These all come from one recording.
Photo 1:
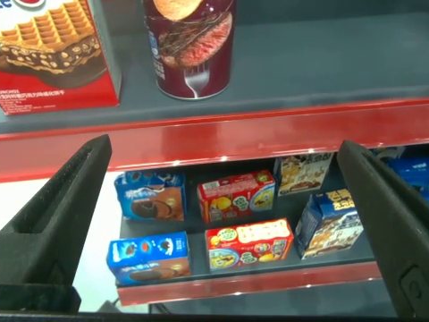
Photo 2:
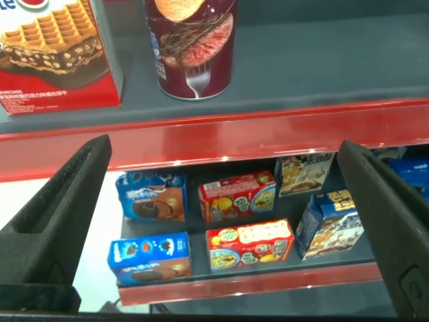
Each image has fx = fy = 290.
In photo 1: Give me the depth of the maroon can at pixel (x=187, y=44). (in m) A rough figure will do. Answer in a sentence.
The distance between the lens and the maroon can at pixel (x=187, y=44) is 0.20 m.

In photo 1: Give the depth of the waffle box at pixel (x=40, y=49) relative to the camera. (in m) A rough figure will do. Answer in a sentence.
Seen from the camera, the waffle box at pixel (x=40, y=49) lies at a depth of 0.19 m.

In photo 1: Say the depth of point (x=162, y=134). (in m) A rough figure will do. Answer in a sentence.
The depth at point (x=162, y=134) is 0.23 m.

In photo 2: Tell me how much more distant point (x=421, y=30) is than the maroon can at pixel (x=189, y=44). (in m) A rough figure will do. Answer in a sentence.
With the maroon can at pixel (x=189, y=44) set to zero depth, point (x=421, y=30) sits at 0.10 m.

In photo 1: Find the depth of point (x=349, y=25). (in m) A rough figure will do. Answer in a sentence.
The estimated depth of point (x=349, y=25) from the camera is 0.31 m.

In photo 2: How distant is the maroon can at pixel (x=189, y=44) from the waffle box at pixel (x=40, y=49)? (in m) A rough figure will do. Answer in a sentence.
The Euclidean distance from the waffle box at pixel (x=40, y=49) to the maroon can at pixel (x=189, y=44) measures 0.10 m.

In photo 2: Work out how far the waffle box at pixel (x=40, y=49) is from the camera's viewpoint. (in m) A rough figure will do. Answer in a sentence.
The waffle box at pixel (x=40, y=49) appears at a camera distance of 0.19 m.

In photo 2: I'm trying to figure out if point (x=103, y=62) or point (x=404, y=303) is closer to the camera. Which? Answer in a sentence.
For point (x=103, y=62) versus point (x=404, y=303), closer to the camera is point (x=404, y=303).

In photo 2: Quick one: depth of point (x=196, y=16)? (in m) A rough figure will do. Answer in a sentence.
The camera sees point (x=196, y=16) at a depth of 0.19 m.

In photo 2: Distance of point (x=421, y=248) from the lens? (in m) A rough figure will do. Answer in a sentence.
In camera coordinates, point (x=421, y=248) has a depth of 0.08 m.

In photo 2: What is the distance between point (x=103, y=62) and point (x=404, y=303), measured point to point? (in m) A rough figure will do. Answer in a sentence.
A string stretched from point (x=103, y=62) to point (x=404, y=303) would measure 0.21 m.

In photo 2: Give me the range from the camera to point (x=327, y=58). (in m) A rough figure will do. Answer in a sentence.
Looking through the camera, point (x=327, y=58) is about 0.27 m away.

